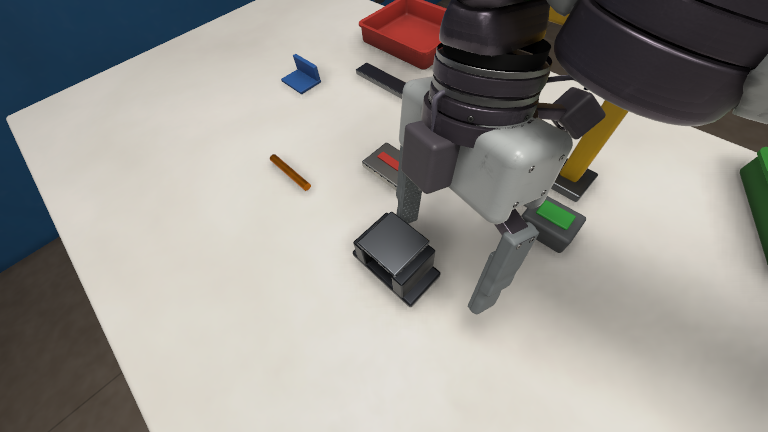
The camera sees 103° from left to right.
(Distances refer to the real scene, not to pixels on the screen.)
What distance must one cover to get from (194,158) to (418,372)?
0.43 m

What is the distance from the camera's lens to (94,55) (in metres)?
1.08

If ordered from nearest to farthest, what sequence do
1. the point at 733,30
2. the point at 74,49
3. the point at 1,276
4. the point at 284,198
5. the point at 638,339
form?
the point at 733,30
the point at 638,339
the point at 284,198
the point at 74,49
the point at 1,276

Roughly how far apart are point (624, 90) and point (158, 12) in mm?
1551

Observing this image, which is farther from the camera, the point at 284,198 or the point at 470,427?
the point at 284,198

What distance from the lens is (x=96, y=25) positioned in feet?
3.44

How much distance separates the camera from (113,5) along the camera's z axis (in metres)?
1.05

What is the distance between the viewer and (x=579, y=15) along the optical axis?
12.0 centimetres

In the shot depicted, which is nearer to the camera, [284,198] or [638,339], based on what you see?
[638,339]

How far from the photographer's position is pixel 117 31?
3.584 ft

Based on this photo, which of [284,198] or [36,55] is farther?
[36,55]

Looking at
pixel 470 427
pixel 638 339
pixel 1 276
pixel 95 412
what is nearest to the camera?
pixel 470 427

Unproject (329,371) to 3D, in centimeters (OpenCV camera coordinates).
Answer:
(-5.2, 14.8, 29.4)

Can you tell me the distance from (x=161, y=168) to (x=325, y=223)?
27.7 centimetres

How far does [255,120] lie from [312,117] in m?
0.09

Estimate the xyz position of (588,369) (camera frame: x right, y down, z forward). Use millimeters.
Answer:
(185, 139, 279)

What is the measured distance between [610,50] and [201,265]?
40.7 cm

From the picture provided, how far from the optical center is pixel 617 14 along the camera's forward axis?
4.17 inches

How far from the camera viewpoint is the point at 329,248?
36.4cm

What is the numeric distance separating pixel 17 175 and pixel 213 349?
1.44 meters

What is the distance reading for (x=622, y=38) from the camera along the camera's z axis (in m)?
0.11

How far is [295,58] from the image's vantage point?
21.05 inches

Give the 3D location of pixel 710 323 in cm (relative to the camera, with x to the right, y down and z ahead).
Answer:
(30.8, 10.2, 29.2)
